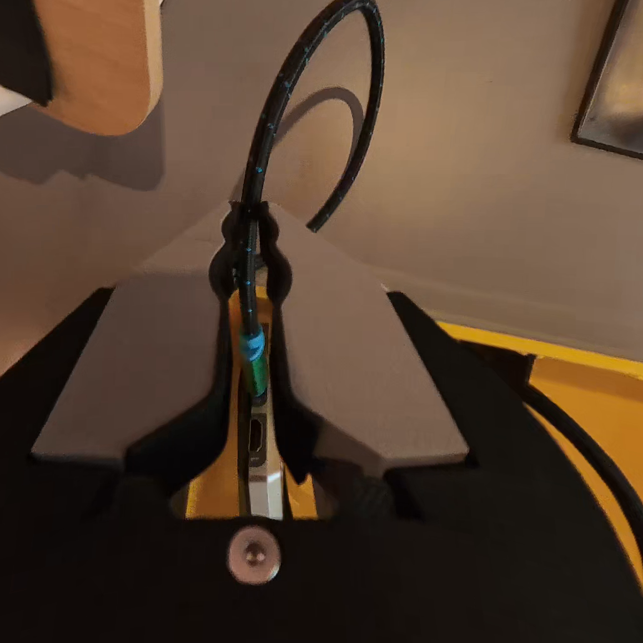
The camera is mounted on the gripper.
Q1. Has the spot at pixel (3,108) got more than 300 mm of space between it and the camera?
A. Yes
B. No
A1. B

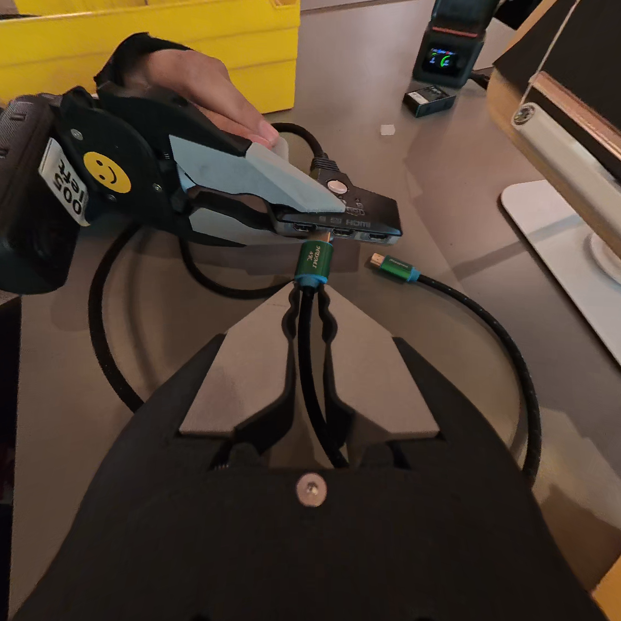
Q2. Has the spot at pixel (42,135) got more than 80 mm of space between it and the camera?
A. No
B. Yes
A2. B

